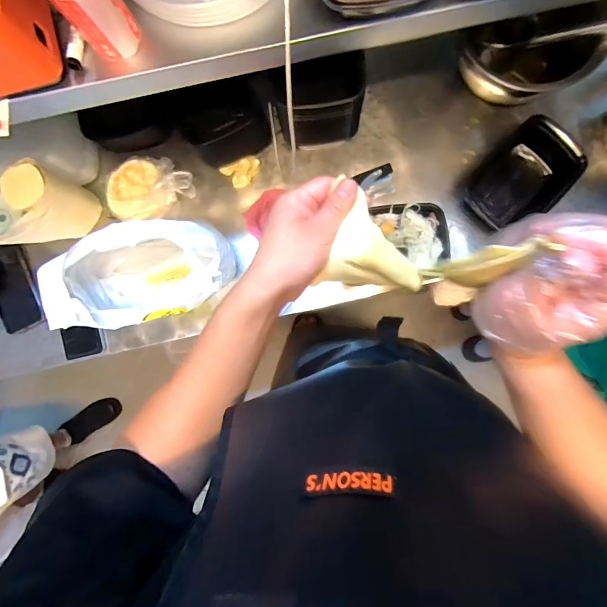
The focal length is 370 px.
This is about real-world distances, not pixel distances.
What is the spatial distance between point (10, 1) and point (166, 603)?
53.6cm

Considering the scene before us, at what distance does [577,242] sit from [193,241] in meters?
0.520

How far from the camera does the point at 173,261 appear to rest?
0.735m

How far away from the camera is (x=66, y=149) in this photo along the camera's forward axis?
68.8 cm

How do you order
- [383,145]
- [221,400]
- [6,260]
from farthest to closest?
[6,260], [383,145], [221,400]

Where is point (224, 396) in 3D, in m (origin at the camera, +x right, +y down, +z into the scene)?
(-0.074, 0.088, 0.363)

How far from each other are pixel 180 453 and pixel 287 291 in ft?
0.565

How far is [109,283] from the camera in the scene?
2.411ft

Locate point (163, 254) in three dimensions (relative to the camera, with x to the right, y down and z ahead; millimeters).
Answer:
(-289, -106, 788)

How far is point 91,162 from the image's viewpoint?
2.427 ft

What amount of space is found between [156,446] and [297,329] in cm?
111.0

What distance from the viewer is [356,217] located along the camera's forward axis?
333mm

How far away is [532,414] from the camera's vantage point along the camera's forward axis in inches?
11.85

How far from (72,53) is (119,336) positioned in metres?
0.476

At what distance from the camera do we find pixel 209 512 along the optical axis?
0.245m

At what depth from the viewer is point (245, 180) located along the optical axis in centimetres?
71.5

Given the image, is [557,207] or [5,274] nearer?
[557,207]

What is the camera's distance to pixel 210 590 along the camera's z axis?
198mm

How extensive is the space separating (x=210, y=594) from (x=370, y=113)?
2.402 ft

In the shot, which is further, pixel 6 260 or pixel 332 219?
pixel 6 260

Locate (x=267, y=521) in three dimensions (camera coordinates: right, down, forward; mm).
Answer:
(-21, 134, 237)

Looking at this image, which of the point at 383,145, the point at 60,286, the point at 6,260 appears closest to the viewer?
the point at 60,286

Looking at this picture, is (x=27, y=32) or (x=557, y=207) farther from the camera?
(x=557, y=207)
